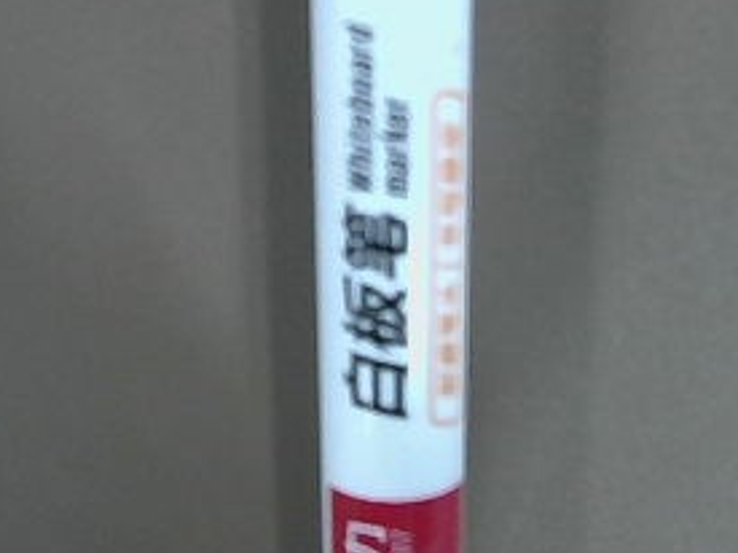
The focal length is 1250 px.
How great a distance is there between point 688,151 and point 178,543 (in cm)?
7.5

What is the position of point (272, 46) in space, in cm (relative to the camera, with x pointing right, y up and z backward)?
(-1.0, 2.5, -13.4)

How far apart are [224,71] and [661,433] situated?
0.219 ft

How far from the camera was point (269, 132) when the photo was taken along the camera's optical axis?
13.6cm

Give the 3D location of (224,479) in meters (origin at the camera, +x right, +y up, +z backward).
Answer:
(-0.017, -0.024, -0.149)

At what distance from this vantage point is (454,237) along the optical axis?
0.12 metres

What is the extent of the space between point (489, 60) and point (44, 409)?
0.07 m

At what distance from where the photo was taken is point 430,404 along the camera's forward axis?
119mm

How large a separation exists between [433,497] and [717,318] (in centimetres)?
4.5

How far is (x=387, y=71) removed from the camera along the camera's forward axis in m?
0.11

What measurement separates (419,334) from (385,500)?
17mm

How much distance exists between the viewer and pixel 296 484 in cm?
14.9

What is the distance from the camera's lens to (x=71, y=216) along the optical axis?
0.14 meters

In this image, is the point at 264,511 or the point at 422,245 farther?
the point at 264,511

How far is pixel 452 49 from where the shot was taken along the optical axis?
0.11 m

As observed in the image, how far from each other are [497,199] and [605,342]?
22 millimetres

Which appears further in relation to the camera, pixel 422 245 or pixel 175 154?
pixel 175 154

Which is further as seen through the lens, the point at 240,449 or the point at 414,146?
the point at 240,449

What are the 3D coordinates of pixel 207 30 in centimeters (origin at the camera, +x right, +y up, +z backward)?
(-1.7, 2.6, -13.3)

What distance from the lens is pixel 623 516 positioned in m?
0.15

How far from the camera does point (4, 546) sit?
0.15 m
